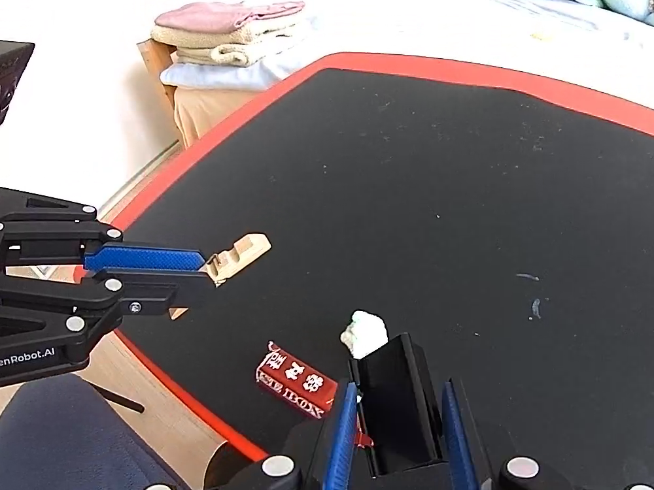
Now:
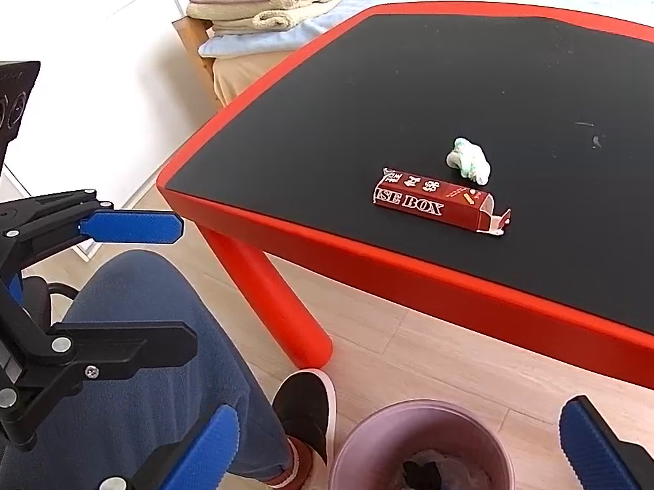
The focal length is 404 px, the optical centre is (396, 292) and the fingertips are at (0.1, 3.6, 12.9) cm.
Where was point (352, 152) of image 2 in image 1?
[253, 295]
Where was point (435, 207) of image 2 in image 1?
[314, 410]
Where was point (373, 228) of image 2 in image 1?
[254, 415]
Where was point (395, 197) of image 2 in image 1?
[276, 386]
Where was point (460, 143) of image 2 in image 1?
[358, 319]
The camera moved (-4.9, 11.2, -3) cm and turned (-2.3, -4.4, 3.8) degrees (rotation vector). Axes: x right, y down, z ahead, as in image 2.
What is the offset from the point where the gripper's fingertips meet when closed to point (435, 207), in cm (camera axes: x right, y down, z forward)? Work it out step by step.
Same point in image 1: (314, 410)
Lens distortion: small
With the camera's turn undone = (314, 410) rotated by (2.3, 4.4, -3.8) degrees = (354, 395)
Disparity in y = 395 - 207 = 188 px
Pixels from centre = 395 - 292 = 103 px
Depth = (focal length * move down - pixels from centre * move ahead) / disparity = (404 * 11.2 - 103 * (-3)) / 188 = (4524.8 - (-309)) / 188 = 4833.8 / 188 = 25.7 cm
Right of the camera = (x - centre x) * depth / focal length = (435 - 396) * 25.7 / 404 = 2.5 cm
Down from the camera = (y - centre y) * depth / focal length = (207 - 292) * 25.7 / 404 = -5.4 cm
From the fingertips = (right, down, depth) - fingertips = (2.5, -5.4, 25.7) - (0.1, 3.6, 12.9) = (2.4, -9.0, 12.8) cm
Between the fingers? no
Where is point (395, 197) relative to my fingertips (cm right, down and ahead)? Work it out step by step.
Same point in image 1: (276, 386)
Lens distortion: small
With the camera's turn undone = (276, 386) rotated by (2.3, 4.4, -3.8) degrees = (316, 374)
Disparity in y = 374 - 197 = 177 px
Pixels from centre = 374 - 292 = 82 px
Depth = (focal length * move down - pixels from centre * move ahead) / disparity = (404 * 11.2 - 82 * (-3)) / 177 = (4524.8 - (-246)) / 177 = 4770.8 / 177 = 27.0 cm
Right of the camera = (x - centre x) * depth / focal length = (395 - 396) * 27.0 / 404 = -0.1 cm
Down from the camera = (y - centre y) * depth / focal length = (197 - 292) * 27.0 / 404 = -6.3 cm
From the fingertips = (right, down, depth) - fingertips = (-0.1, -6.3, 27.0) - (0.1, 3.6, 12.9) = (-0.2, -9.9, 14.1) cm
Between the fingers? no
